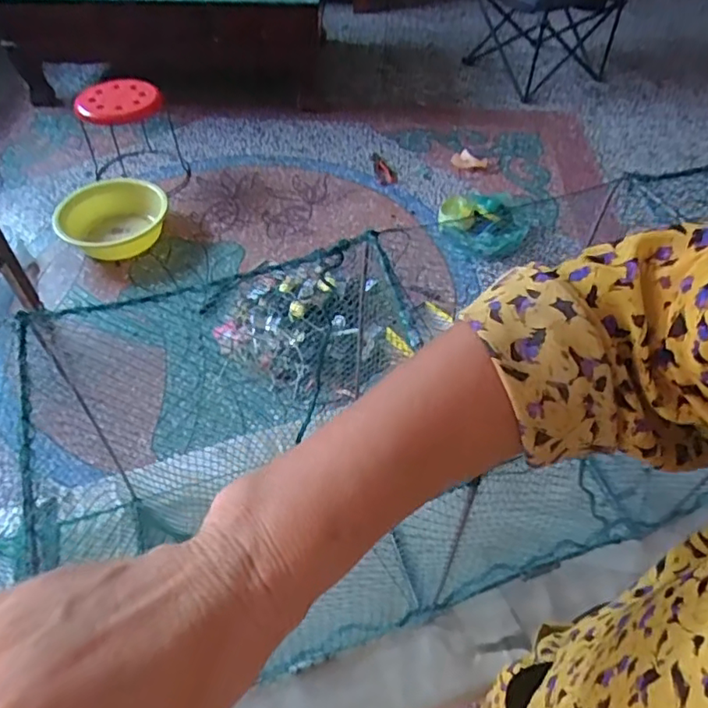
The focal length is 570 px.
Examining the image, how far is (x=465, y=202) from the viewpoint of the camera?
1.952 metres

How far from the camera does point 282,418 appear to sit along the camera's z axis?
1443 millimetres

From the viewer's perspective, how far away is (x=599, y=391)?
0.750 feet

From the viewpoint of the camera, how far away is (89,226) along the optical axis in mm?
1740

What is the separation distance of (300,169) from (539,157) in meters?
0.961

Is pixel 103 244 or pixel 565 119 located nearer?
pixel 103 244

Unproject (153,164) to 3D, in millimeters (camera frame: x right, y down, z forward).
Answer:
(-697, -659, 1976)

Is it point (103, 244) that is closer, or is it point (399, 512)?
point (399, 512)

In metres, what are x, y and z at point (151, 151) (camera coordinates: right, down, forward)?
(-0.711, -0.711, 1.999)

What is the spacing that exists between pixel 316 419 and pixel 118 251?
2.676 feet

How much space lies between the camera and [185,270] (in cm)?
172.3

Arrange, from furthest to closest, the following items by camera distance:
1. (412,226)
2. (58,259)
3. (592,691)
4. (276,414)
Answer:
(412,226) > (58,259) > (276,414) > (592,691)

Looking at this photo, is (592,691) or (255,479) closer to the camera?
(255,479)

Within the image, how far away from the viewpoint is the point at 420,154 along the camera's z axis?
85.03 inches

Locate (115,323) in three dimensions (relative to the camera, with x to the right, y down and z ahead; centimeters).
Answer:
(-64.9, -8.4, 154.5)

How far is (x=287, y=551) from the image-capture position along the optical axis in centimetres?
18.9

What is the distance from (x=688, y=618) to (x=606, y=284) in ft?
0.426

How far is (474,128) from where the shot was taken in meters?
2.299

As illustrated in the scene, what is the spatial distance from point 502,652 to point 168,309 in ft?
4.492

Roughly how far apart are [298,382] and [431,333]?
39.4 cm

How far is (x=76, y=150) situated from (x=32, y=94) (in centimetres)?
35.3

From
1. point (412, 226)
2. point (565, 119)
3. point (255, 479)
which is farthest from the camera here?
point (565, 119)

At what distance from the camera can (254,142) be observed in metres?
2.102
